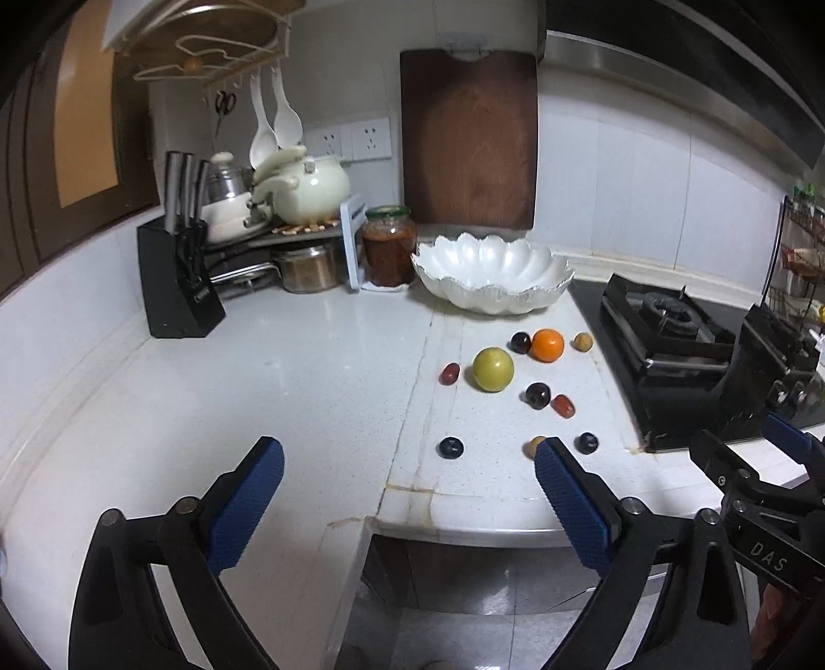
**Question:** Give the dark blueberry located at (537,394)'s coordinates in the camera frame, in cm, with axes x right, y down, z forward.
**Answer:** (13.5, 4.6, 31.2)

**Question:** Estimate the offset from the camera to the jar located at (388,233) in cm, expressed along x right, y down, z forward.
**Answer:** (-3.5, -20.3, 52.7)

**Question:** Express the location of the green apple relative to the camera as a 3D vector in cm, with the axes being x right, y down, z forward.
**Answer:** (9.1, 2.0, 32.8)

